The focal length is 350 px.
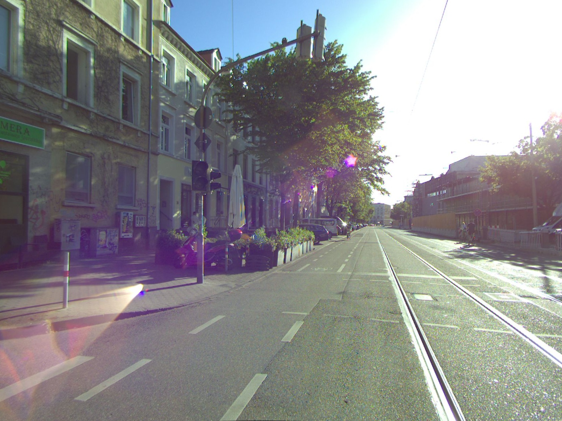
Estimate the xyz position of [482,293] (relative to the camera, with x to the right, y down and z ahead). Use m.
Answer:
(4.29, 1.70, 7.61)

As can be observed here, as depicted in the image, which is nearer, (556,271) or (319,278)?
(319,278)

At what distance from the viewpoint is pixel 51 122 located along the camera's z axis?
10.6m

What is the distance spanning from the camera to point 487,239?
31.1m

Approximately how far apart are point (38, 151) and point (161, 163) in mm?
6803

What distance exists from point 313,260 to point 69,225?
9226 mm

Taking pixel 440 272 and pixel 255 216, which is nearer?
pixel 440 272

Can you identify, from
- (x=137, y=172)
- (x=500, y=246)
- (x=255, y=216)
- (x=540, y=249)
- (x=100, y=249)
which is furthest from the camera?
(x=255, y=216)

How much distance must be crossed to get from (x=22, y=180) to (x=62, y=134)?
2.14m

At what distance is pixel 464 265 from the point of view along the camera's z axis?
12.6 meters

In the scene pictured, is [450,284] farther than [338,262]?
No

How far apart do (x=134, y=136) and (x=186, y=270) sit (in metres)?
7.50

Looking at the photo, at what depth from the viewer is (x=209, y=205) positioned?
869 inches

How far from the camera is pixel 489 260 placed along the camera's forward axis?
14.6 metres

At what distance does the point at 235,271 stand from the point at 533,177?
119 ft

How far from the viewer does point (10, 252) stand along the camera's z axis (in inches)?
359

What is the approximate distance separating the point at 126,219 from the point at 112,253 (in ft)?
4.93

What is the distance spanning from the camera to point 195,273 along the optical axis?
9.89 metres

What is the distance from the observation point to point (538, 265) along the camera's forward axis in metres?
13.2

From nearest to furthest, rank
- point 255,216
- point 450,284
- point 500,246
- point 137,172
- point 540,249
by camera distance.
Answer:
point 450,284
point 137,172
point 540,249
point 500,246
point 255,216

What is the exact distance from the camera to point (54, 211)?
10.9m

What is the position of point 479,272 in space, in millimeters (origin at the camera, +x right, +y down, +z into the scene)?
(6016, 1824, 10834)

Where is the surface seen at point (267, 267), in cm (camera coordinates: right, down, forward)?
(-50, 188, 1191)
